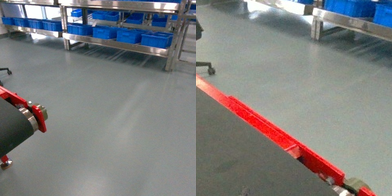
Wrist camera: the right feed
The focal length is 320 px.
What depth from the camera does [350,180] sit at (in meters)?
0.506

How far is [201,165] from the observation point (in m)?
0.499

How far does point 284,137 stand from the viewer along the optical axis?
57.7 cm

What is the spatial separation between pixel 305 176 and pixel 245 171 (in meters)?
0.094

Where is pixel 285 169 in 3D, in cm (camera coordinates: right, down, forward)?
(-1.3, 11.3, 49.8)

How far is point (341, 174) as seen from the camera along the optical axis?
49.7 cm

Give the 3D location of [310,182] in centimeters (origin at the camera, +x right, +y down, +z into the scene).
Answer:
(2.4, 12.8, 47.5)

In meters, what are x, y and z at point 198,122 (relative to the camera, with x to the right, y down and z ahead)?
(-0.184, 0.048, 0.610)

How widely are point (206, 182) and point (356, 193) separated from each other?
226 mm

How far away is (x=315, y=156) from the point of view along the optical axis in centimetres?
53.4

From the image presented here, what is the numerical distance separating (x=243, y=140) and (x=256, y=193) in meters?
0.135

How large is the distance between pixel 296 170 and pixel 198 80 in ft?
1.285

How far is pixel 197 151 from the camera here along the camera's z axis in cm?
53.1

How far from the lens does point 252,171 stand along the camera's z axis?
0.490 m

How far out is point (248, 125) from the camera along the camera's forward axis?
0.601 meters

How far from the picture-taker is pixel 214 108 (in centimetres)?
65.8

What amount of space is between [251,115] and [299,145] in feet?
0.446
